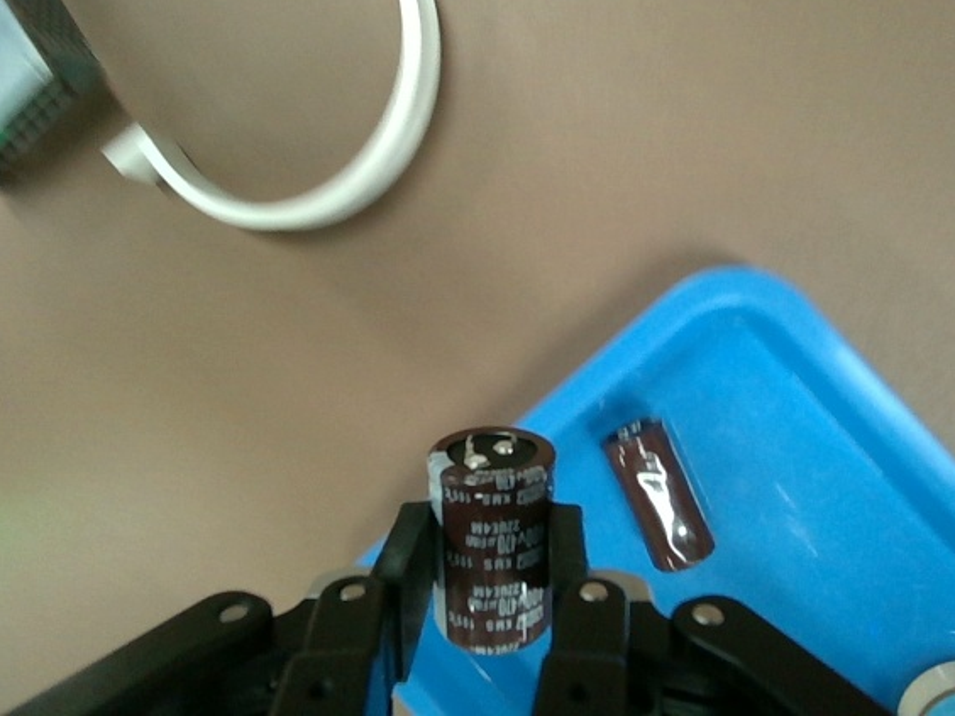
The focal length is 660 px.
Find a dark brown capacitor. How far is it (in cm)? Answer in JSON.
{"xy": [486, 537], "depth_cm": 14.8}
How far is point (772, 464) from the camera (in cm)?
29.1
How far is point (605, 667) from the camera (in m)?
0.091
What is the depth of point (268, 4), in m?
0.319
